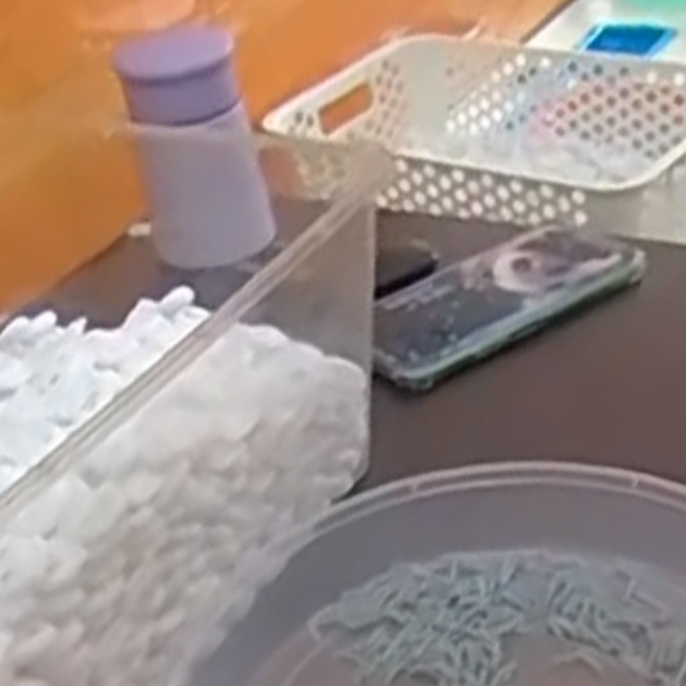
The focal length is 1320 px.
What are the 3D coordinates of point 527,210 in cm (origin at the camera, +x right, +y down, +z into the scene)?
(12.1, -8.6, 86.7)

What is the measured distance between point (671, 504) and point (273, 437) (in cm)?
15.7

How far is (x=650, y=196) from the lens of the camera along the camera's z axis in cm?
84.4

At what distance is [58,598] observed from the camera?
0.419 metres

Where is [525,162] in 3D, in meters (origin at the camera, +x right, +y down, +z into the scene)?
(0.143, -0.141, 1.041)

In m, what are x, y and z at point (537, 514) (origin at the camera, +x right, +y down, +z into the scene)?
(0.080, 0.070, 0.538)

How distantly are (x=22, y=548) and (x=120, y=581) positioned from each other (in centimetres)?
4.1

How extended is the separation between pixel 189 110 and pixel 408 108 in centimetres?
36.8

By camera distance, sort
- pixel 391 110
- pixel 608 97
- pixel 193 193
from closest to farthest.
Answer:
1. pixel 193 193
2. pixel 608 97
3. pixel 391 110

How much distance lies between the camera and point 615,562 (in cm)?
52.2

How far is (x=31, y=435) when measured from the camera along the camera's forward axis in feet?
1.553

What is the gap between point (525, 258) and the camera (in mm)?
740

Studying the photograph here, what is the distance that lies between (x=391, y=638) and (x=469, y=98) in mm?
655

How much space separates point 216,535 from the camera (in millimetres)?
493

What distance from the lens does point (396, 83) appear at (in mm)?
1114

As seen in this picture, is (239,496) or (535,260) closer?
(239,496)

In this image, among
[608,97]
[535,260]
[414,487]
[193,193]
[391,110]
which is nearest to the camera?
[414,487]

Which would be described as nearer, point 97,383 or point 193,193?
point 97,383

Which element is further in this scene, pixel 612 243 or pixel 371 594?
pixel 612 243

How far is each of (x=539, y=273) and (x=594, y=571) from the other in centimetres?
24.2

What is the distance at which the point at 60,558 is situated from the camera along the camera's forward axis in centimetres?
41.3

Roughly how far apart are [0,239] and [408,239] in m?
0.232

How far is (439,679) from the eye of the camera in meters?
0.481
